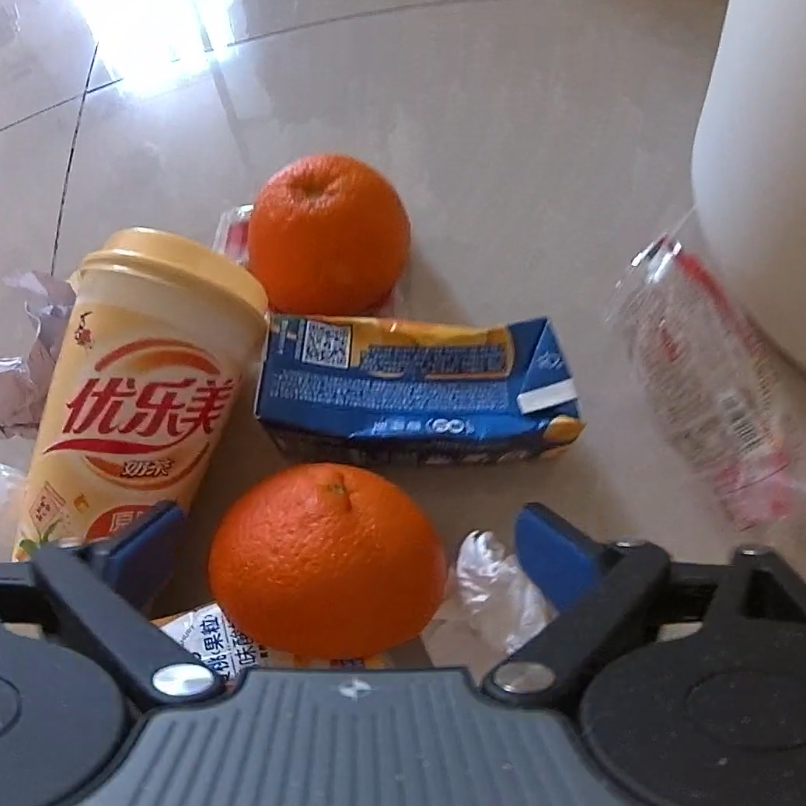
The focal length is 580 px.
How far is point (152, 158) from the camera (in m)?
0.330
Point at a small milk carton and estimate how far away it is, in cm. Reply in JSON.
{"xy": [206, 640], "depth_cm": 15.1}
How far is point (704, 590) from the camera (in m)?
0.081
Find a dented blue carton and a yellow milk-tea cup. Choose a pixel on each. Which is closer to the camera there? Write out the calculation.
Dented blue carton: at (416, 387), depth ≈ 20.2 cm
Yellow milk-tea cup: at (136, 395), depth ≈ 17.6 cm
Compare the depths: 17.6 < 20.2
Closer to the camera: yellow milk-tea cup
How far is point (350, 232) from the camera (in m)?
0.238
